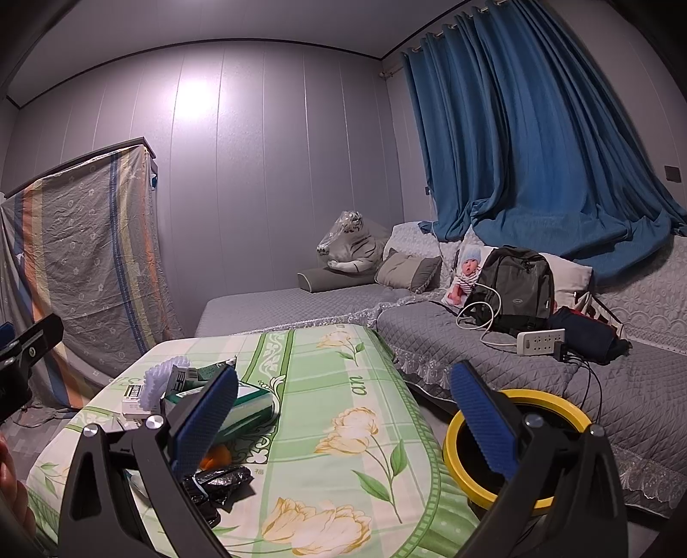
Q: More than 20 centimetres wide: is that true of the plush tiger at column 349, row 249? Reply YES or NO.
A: YES
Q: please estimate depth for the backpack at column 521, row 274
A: 0.989 metres
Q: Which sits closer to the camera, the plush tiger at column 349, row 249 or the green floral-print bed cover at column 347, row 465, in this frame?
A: the green floral-print bed cover
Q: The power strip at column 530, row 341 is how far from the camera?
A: 0.690 metres
